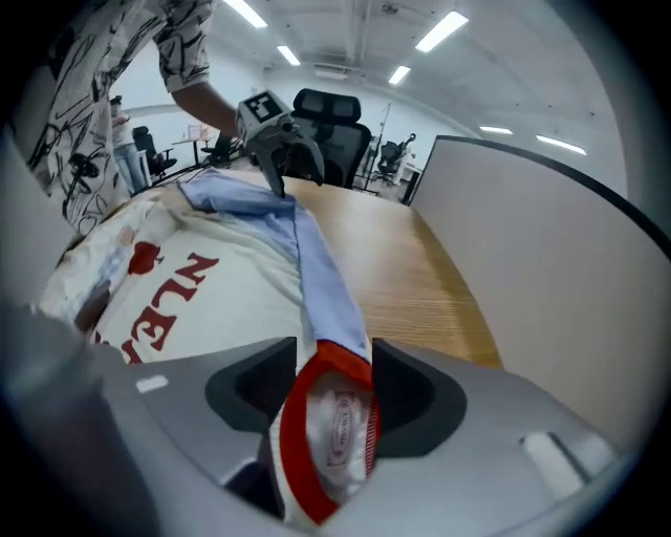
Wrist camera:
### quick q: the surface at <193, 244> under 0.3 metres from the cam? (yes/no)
yes

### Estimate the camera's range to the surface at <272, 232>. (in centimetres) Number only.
20.5

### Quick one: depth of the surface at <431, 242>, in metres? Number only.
0.316

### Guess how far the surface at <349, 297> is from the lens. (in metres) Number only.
0.154

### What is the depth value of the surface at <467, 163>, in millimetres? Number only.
248

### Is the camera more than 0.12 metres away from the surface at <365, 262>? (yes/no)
yes

